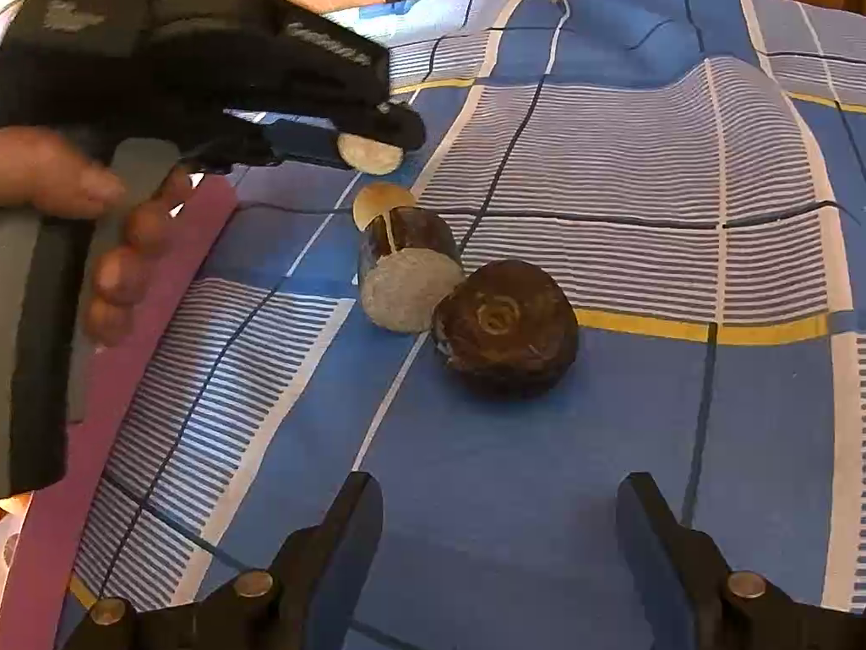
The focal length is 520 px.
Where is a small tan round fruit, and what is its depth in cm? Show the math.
Location: (381, 195)
Endpoints: (352, 213), (405, 187)
Size in the image = √((405 − 352)² + (213 − 187)²) = 59 px
Physical size ≈ 2.4 cm
Distance = focal length × physical size ÷ size in the image = 520 × 2.4 ÷ 59 = 21.2 cm
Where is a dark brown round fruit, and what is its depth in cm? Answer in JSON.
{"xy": [508, 329], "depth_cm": 14.0}
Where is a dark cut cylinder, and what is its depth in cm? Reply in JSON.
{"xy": [409, 270], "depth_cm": 15.5}
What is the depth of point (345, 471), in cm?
14.6
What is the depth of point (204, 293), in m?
0.216
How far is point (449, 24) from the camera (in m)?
0.322
